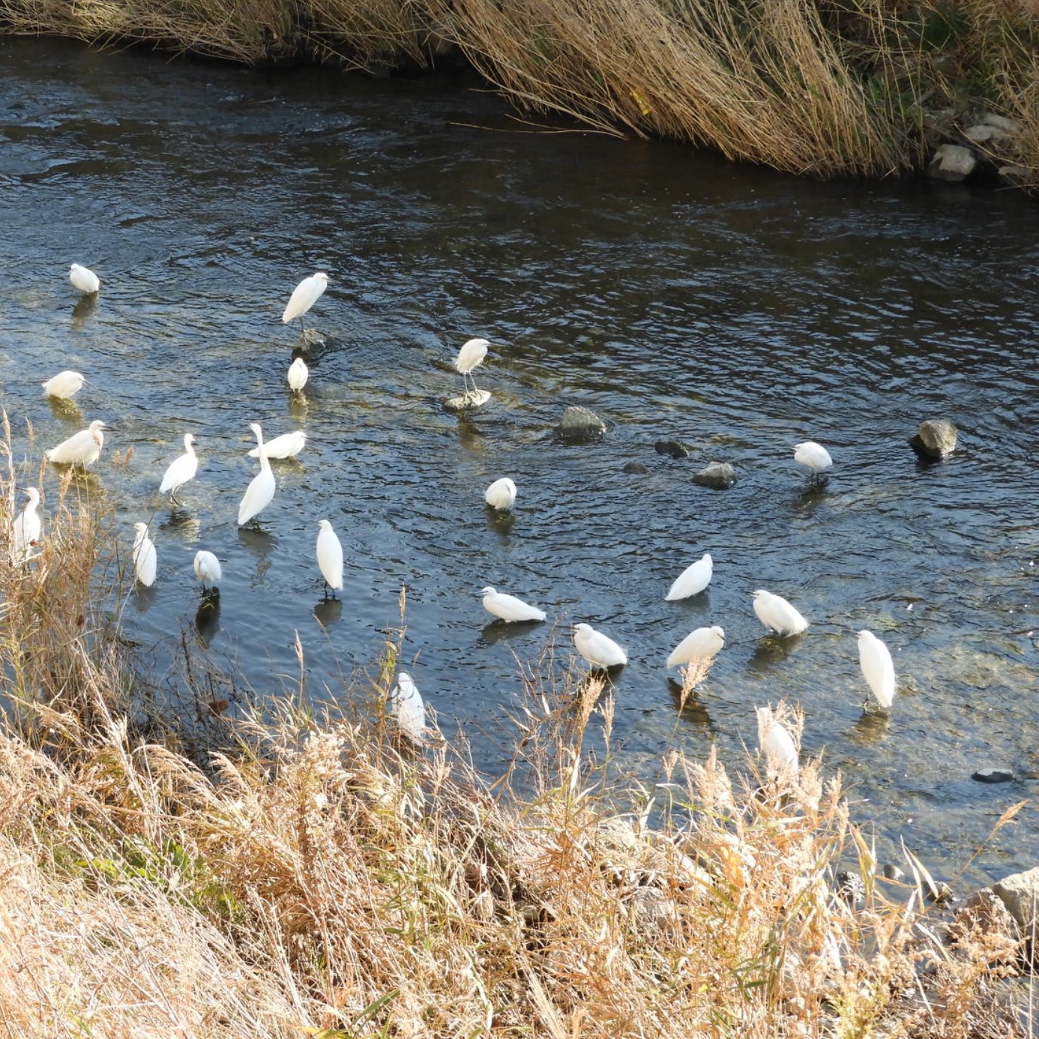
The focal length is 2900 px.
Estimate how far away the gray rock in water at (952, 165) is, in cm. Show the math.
Opposite edges: (928, 164), (977, 164)
True size ≈ 30.2 cm
Apparent size = 977 - 928 = 49 px
Depth = focal length * true size / apparent size = 2900 * 30.2 / 49 = 1787.3 cm
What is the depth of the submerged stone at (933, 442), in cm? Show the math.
Opposite edges: (910, 440), (956, 440)
True size ≈ 20.1 cm
Apparent size = 956 - 910 = 46 px
Depth = focal length * true size / apparent size = 2900 * 20.1 / 46 = 1267.2 cm
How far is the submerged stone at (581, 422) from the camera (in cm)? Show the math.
Opposite edges: (555, 429), (607, 429)
True size ≈ 23.4 cm
Apparent size = 607 - 555 = 52 px
Depth = focal length * true size / apparent size = 2900 * 23.4 / 52 = 1305.0 cm
